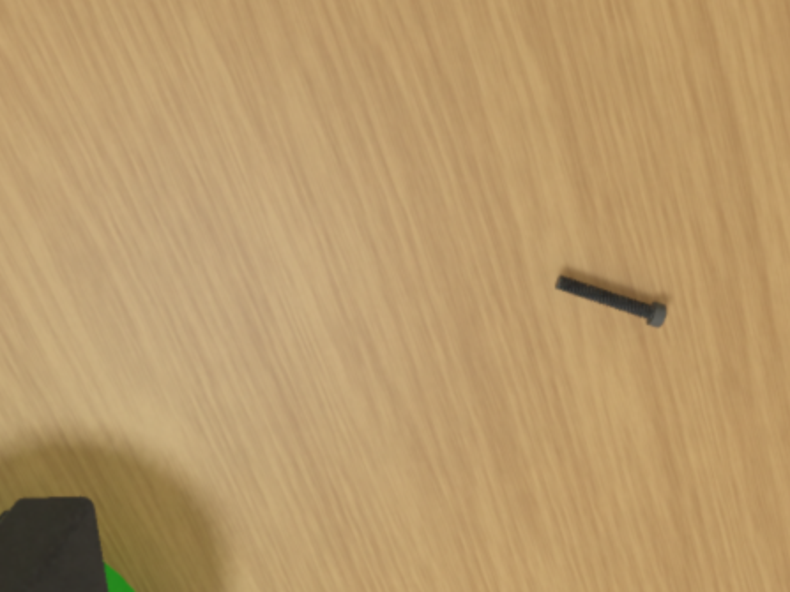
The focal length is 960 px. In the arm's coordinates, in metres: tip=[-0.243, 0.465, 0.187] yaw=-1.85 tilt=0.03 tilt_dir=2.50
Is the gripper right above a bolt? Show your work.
Bolt: pixel (615, 301)
Spot straight below the gripper: (500, 145)
Gap right in the picture ≈ 0.034 m
Gap up in the picture ≈ -0.047 m
Picture right, in the arm's axes = (cos(yaw), sin(yaw)) = (cos(-1.85), sin(-1.85)) = (-0.276, -0.961)
Picture up, in the arm's axes = (-sin(yaw), cos(yaw)) = (0.961, -0.276)
Move = gap right × picture right + gap up × picture up = 0.034 × (-0.276, -0.961) + (-0.047) × (0.961, -0.276) = (-0.055, -0.020) m
New position = tip + move = (-0.243, 0.465) + (-0.055, -0.020) = (-0.298, 0.445) m
Length of the move = √((-0.055)² + (-0.020)²) = 0.059 m
Lined up (within 0.02 m)? 0.059 ≥ 0.02, so no
